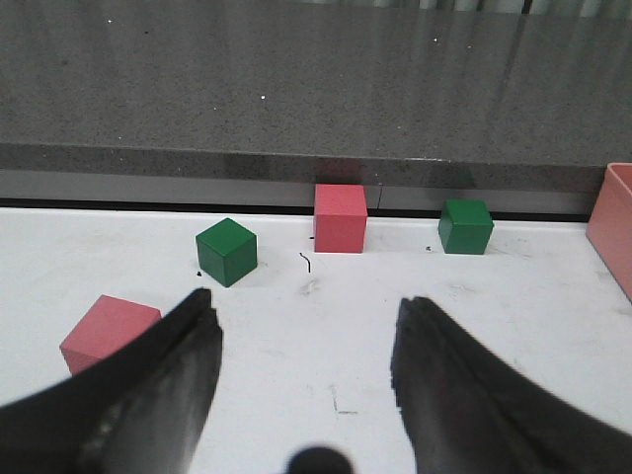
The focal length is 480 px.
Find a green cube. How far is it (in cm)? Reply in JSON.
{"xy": [227, 246], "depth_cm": 52.0}
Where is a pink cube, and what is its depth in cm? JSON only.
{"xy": [115, 321], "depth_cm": 42.5}
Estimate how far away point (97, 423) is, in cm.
6.3
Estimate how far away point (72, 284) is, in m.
0.533
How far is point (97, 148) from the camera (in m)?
0.579
